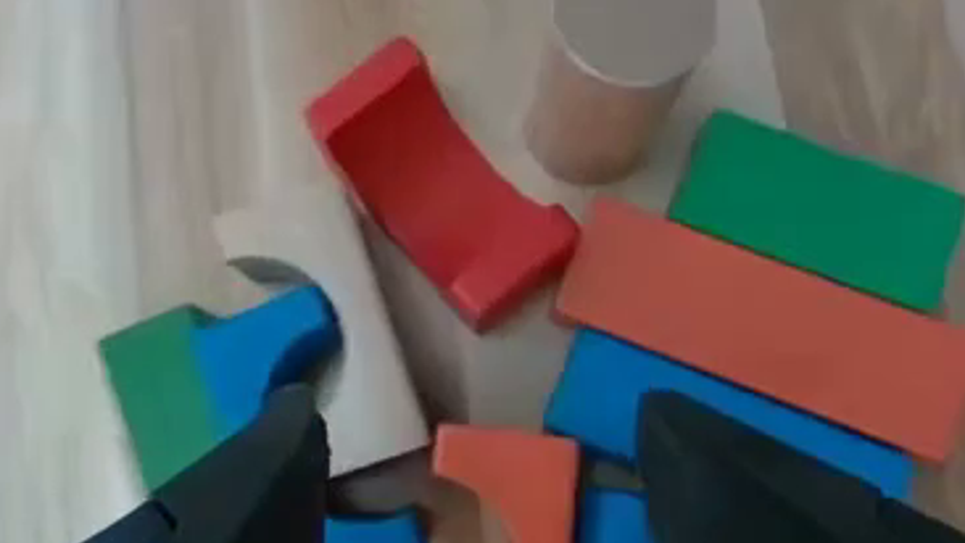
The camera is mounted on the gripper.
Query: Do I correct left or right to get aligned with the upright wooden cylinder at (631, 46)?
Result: For the upright wooden cylinder at (631, 46), it's right.
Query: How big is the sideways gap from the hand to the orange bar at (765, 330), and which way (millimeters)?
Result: I'd say 69 mm to the right.
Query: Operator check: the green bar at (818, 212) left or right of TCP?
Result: Right for the green bar at (818, 212).
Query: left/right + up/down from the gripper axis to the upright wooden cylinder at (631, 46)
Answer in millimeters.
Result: Go 31 mm to the right and 43 mm up.
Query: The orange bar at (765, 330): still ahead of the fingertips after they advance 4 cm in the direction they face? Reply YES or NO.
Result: YES
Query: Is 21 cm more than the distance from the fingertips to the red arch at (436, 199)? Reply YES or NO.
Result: YES
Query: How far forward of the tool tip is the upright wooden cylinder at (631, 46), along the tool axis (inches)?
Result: 2.5 in along the approach axis.
